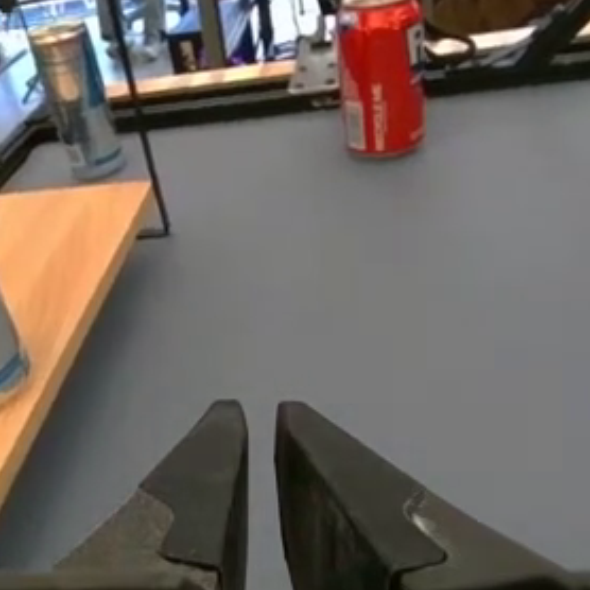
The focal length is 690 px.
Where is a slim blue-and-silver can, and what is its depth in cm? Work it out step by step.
Position in the image: (58, 41)
Opposite edges: (50, 108), (105, 92)
Size in pixels = √((105 − 50)² + (108 − 92)²) = 57 px
True size ≈ 5.2 cm
Depth = focal length × true size ÷ size in pixels = 690 × 5.2 ÷ 57 = 62.9 cm
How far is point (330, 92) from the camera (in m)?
0.69
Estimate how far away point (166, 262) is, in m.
0.50
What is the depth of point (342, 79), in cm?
55.6
